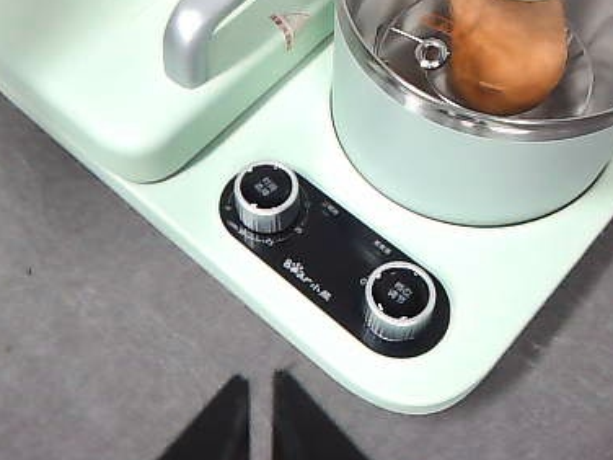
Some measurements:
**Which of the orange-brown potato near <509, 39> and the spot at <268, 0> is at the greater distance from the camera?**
Comparing how far the orange-brown potato near <509, 39> and the spot at <268, 0> are from the camera, the farther is the spot at <268, 0>.

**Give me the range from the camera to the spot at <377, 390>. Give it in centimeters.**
The spot at <377, 390> is at a depth of 34.4 cm.

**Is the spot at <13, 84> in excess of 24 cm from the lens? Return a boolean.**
true

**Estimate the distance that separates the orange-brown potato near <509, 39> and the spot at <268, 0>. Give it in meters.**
A straight line from the orange-brown potato near <509, 39> to the spot at <268, 0> would be 0.133 m long.

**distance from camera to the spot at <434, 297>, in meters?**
The spot at <434, 297> is at a depth of 0.345 m.

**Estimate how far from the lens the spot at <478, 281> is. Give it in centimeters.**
From where the picture was taken, the spot at <478, 281> is about 36.9 cm away.

